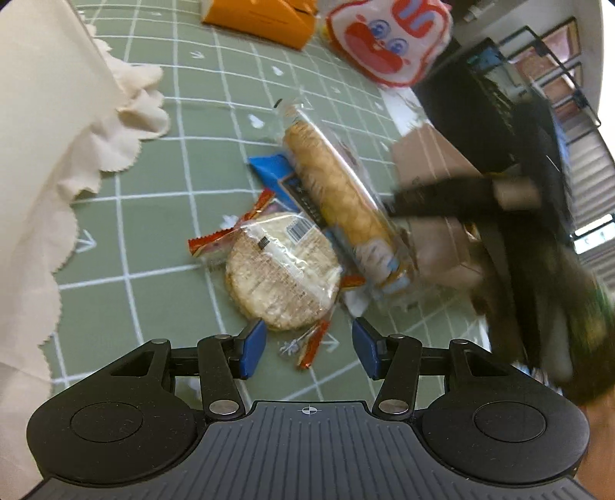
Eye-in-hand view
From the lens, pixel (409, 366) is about 7.8 centimetres away.
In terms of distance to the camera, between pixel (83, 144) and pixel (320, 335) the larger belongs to pixel (320, 335).
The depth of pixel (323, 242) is 19.6 centimetres.
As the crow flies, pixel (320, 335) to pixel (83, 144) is 21.0 centimetres.
